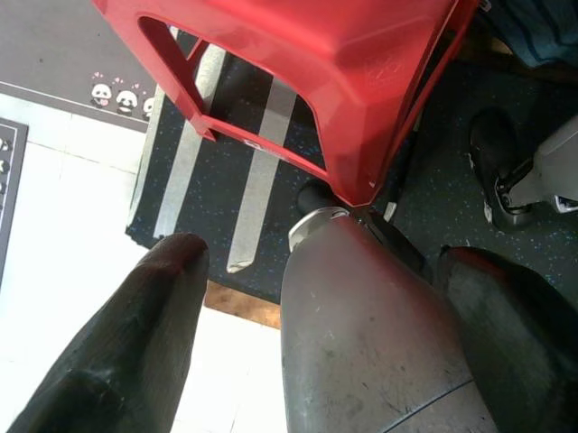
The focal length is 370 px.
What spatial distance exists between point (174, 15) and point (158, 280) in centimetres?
24.0

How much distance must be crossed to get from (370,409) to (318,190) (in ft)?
1.696

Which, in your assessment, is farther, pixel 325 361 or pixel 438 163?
pixel 438 163

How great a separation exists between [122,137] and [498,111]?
2.402 ft

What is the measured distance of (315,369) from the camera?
119 mm

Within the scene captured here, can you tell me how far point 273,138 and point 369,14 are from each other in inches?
17.65

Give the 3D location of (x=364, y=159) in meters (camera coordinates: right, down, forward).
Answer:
(0.068, -0.054, 0.350)

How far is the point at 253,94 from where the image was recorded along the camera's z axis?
62.4 centimetres

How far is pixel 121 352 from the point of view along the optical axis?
0.186ft

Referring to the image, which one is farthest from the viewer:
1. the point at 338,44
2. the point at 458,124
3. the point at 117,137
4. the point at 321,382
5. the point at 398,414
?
the point at 117,137

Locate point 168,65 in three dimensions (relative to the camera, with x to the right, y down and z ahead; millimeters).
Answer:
(-129, -157, 382)

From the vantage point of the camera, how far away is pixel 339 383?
10.8 centimetres

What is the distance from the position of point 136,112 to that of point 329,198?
48.0cm

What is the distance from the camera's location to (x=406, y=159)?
620mm

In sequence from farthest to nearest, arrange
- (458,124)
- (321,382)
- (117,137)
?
(117,137)
(458,124)
(321,382)

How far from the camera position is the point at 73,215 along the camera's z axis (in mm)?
838

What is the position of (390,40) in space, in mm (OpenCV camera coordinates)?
(52, -93, 194)

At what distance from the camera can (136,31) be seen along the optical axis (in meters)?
0.314

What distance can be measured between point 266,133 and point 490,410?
58.7cm

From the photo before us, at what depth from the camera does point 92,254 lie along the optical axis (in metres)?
0.847

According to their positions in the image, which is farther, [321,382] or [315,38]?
[315,38]

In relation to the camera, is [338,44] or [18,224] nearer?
[338,44]

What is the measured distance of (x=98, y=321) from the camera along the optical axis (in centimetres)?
6.2
